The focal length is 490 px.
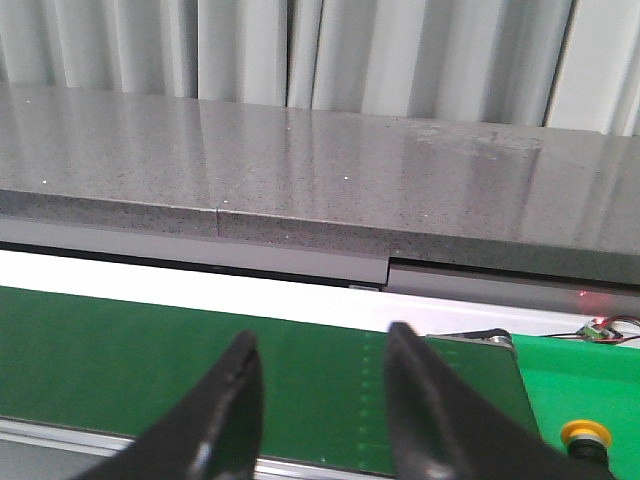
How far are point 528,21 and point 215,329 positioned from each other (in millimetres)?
967

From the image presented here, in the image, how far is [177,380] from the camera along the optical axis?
38.2cm

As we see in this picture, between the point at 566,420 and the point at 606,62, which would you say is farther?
the point at 606,62

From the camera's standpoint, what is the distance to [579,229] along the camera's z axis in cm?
60.7

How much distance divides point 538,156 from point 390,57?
0.419m

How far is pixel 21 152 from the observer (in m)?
0.765

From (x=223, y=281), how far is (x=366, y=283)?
7.28 inches

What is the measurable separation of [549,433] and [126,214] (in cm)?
52.4

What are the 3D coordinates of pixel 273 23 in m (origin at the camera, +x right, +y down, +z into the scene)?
(-0.111, -0.456, 1.088)

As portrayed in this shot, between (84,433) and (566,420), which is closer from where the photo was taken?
(84,433)

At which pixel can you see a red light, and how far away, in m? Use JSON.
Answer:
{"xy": [599, 329], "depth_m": 0.552}

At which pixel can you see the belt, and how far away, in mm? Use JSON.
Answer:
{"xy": [119, 350], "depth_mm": 409}

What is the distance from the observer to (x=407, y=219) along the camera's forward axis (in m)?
0.607

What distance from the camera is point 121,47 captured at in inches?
45.27

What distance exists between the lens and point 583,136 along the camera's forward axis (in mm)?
1029

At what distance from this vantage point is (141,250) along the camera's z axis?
0.653 metres

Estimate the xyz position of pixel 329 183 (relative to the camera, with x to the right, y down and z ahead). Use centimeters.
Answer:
(0.8, -6.7, 71.1)

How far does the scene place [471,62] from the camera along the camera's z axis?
1101 mm

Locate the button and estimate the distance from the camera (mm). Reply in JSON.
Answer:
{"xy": [584, 435], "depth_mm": 395}

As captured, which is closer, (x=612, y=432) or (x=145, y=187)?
(x=612, y=432)
